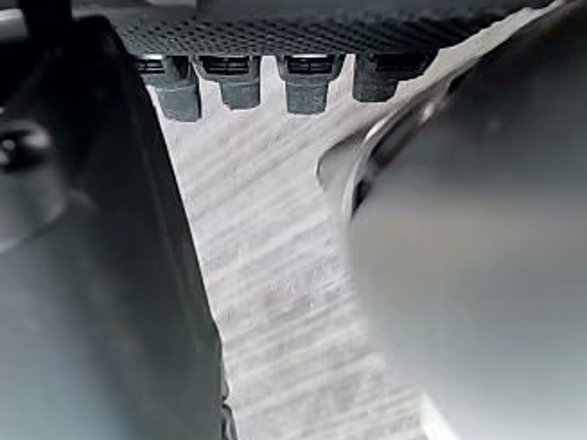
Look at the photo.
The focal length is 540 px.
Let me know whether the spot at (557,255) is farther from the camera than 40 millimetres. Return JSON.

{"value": true}

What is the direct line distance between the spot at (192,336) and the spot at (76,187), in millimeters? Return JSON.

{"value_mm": 34}

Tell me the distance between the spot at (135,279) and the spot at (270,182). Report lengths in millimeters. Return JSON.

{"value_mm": 630}

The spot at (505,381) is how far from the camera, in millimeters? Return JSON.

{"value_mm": 103}

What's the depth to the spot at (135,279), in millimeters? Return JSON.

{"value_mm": 61}

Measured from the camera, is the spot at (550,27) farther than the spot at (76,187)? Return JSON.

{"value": true}

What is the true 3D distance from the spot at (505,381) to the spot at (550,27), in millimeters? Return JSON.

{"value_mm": 74}

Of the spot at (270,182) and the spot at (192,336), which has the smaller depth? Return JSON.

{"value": "spot at (192,336)"}

